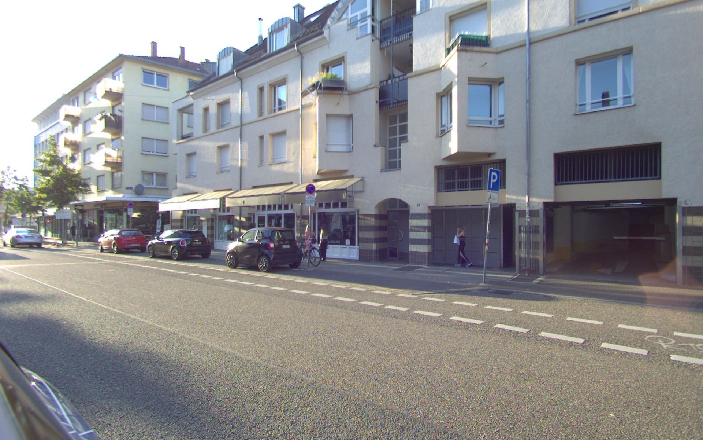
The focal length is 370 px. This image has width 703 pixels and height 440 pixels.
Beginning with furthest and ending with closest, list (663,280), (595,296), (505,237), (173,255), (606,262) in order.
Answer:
(173,255), (606,262), (505,237), (663,280), (595,296)

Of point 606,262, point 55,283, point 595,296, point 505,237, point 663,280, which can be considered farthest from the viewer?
point 606,262

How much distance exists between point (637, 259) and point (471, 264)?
8.36 m

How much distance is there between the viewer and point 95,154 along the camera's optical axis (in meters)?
37.3

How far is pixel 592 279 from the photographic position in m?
10.5

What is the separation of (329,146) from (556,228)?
10.3 metres

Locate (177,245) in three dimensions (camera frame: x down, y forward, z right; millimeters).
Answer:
(1205, 17058, -7854)

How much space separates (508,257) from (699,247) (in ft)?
18.1

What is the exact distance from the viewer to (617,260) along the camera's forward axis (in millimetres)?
15554

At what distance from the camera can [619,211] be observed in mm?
21587

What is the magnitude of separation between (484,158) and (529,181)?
5.68ft

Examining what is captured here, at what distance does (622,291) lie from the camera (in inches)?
350

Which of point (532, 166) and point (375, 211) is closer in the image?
point (532, 166)

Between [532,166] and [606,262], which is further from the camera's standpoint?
[606,262]

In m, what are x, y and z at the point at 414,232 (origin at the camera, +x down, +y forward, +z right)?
(0.53, 14.42, 2.69)

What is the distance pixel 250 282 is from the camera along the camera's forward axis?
417 inches

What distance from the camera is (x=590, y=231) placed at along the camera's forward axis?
1921cm

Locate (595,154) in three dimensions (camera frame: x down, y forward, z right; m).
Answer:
(-2.19, 12.89, 8.79)

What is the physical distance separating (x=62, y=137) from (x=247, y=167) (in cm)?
3786

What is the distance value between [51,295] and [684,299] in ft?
44.7

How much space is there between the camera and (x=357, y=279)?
1134 cm

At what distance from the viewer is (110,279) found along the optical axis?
409 inches

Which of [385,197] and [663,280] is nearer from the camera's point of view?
[663,280]
